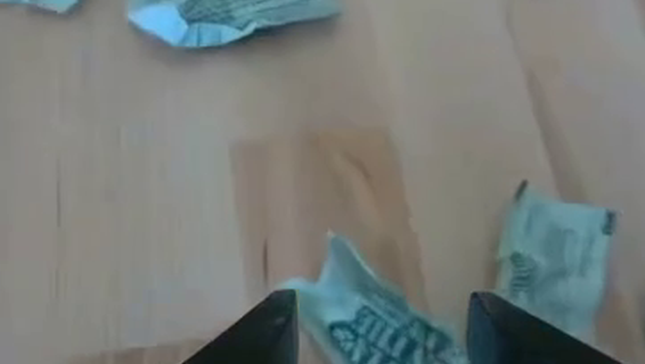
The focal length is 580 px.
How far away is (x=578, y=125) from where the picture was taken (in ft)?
0.541

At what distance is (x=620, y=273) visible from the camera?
5.90 inches

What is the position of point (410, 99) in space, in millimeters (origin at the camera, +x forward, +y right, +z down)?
(160, 24, -23)

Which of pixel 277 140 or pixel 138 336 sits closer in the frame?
pixel 138 336

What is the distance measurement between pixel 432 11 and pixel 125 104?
0.297 ft

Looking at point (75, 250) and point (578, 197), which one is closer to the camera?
point (75, 250)

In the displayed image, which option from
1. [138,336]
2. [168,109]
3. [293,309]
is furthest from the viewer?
[168,109]

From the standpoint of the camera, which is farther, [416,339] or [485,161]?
[485,161]

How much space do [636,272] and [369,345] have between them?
7.8 cm

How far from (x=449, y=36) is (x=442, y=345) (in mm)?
90

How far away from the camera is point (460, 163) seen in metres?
0.155

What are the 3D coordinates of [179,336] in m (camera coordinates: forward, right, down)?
(0.129, -0.032, 0.035)

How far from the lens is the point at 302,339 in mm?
132

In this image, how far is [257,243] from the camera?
139 mm

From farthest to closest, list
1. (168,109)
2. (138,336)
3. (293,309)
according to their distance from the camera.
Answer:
1. (168,109)
2. (138,336)
3. (293,309)

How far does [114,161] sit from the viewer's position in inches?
5.58

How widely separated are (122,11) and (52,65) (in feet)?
0.076

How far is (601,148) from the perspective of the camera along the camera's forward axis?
0.163 metres

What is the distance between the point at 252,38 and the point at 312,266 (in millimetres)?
65

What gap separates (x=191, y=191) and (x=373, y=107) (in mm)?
53

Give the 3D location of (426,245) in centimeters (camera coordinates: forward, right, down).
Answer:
(14.5, 2.6, 1.6)

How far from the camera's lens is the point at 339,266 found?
137 millimetres

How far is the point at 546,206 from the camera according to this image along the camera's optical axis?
0.152 metres
